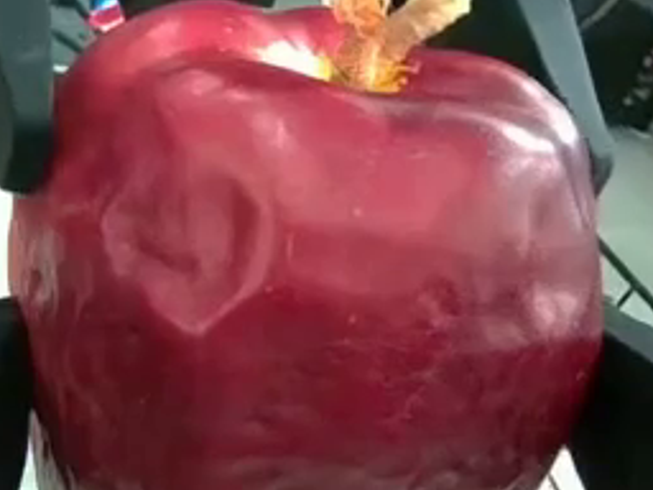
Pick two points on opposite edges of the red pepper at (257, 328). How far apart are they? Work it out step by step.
True span ≈ 6.0 cm
Opposite edges: (35, 359), (601, 281)
Span in the image = √((601 − 35)² + (359 − 281)²) = 571 px
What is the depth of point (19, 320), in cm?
9.7
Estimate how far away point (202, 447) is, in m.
0.076
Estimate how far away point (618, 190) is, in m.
2.894
